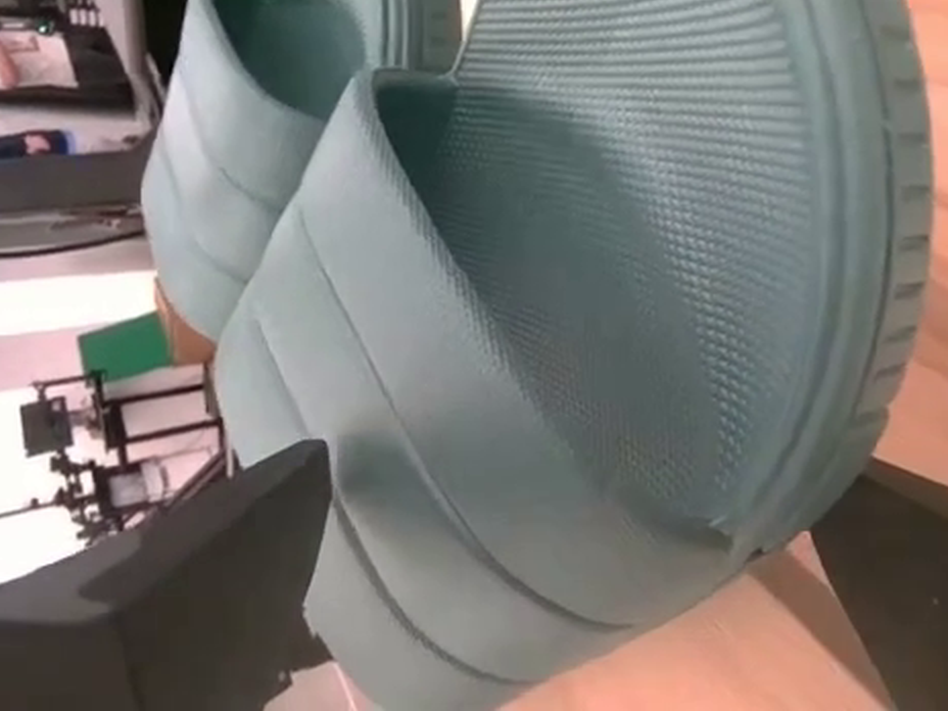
<question>Shift the hand to face the grey slide seen at x=256, y=127: how much over and up or down? Answer in mm. Format: JSON Use signs: + is left and up.</question>
<answer>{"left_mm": 68, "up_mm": 50}</answer>
<question>Estimate how much forward motion is left before the fingertips draw even with the grey slide seen at x=256, y=127. Answer in mm. Format: JSON</question>
<answer>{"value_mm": 64}</answer>
